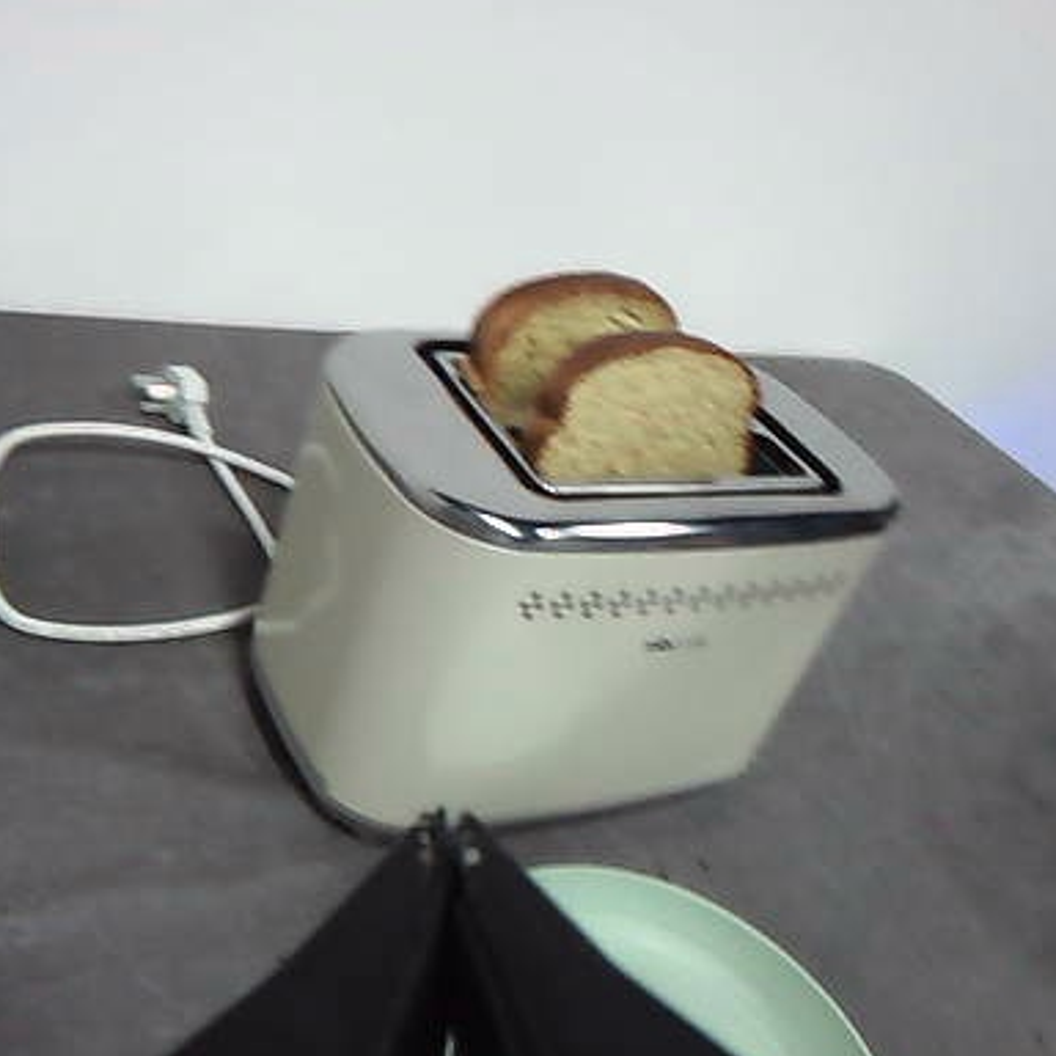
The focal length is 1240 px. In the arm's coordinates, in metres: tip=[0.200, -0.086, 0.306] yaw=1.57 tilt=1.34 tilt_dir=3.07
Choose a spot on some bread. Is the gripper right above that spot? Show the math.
Bread: at (647, 411)
Where the gripper would land: below the image
Error right in the image ≈ 0.107 m
Error up in the image ≈ 0.352 m
Image right, in the arm's axes = (cos(yaw), sin(yaw)) = (cos(1.57), sin(1.57)) = (0.001, 1.000)
Image up, in the arm's axes = (-sin(yaw), cos(yaw)) = (-1.000, 0.001)
Move = error right × image right + error up × image up = 0.107 × (0.001, 1.000) + 0.352 × (-1.000, 0.001) = (-0.352, 0.107) m
Goal = tip + move = (0.200, -0.086) + (-0.352, 0.107) = (-0.152, 0.021) m
Distance to move = √((-0.352)² + 0.107²) = 0.368 m
Lined up (within 0.02 m)? 0.368 ≥ 0.02, so no
